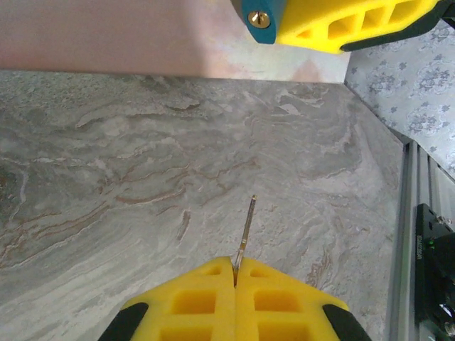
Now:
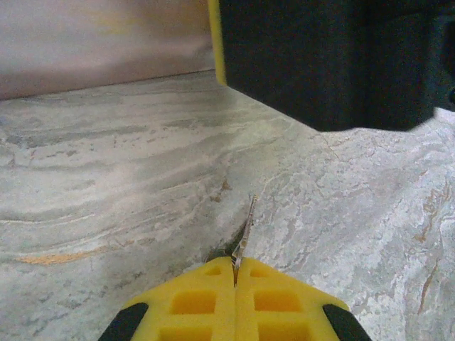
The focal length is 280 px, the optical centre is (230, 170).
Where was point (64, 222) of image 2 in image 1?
out of view
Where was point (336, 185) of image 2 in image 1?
hidden
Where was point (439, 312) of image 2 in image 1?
out of view
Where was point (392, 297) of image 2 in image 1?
out of view
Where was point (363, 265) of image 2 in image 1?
out of view
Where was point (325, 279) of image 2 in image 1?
out of view
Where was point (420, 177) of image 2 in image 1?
[302, 257]
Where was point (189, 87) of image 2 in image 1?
[94, 264]
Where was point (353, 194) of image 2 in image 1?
hidden
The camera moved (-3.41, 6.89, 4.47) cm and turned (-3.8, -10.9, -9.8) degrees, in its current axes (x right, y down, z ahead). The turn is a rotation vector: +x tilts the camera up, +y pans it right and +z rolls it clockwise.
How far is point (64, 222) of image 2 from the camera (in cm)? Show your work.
In image 1: out of view, so can't triangulate
Depth ≈ 8.6 cm
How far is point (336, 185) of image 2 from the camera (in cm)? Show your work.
In image 1: hidden, so can't triangulate
Depth ≈ 14.7 cm
